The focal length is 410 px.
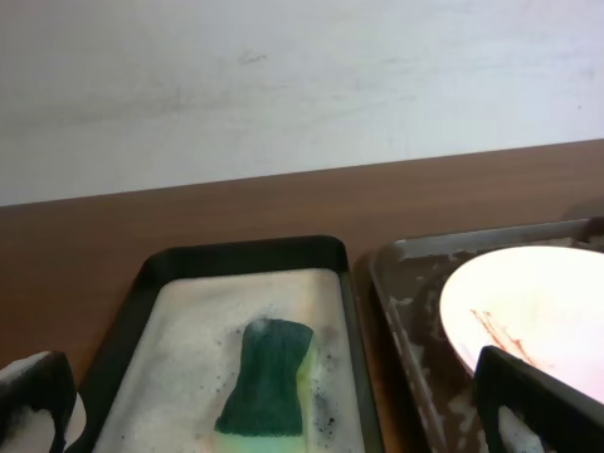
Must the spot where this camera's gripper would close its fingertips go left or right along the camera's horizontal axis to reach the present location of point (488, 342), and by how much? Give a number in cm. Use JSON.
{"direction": "right", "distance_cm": 14.4}

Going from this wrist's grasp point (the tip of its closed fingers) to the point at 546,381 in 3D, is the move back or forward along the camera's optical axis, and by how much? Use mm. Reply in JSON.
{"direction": "back", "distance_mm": 18}

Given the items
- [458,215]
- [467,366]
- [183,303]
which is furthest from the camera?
[458,215]

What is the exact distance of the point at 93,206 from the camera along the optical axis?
594mm

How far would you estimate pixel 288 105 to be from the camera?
0.574 metres

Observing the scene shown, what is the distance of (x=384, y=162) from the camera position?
24.49 inches

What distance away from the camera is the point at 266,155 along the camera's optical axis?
60.9cm

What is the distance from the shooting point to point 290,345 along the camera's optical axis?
0.918 feet

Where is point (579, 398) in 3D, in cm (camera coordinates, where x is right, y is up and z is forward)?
(4.7, -2.9, 7.1)

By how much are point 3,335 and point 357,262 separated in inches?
13.72

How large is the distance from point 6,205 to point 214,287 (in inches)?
18.71

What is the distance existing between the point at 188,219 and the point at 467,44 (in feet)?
1.419

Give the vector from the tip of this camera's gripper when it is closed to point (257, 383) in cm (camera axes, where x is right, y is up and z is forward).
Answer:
(-2.1, -6.5, 16.1)

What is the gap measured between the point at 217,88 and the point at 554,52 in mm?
453

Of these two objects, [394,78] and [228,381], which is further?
[394,78]

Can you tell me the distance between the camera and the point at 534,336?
0.308 metres

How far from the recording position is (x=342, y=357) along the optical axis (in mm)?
303

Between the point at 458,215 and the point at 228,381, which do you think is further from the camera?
the point at 458,215

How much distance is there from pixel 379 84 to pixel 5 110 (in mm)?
532

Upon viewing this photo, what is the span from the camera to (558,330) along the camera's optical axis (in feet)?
1.024

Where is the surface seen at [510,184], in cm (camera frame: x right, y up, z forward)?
(25.9, 5.3, 52.6)

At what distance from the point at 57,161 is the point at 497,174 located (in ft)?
2.079

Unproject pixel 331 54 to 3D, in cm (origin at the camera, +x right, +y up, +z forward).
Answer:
(3.8, 22.7, 54.4)

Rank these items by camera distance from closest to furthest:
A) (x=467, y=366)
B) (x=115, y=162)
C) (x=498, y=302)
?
(x=467, y=366) → (x=498, y=302) → (x=115, y=162)

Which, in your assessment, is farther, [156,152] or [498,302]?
[156,152]

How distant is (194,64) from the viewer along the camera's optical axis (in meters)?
0.540

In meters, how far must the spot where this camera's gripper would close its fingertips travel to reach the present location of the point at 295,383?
0.177
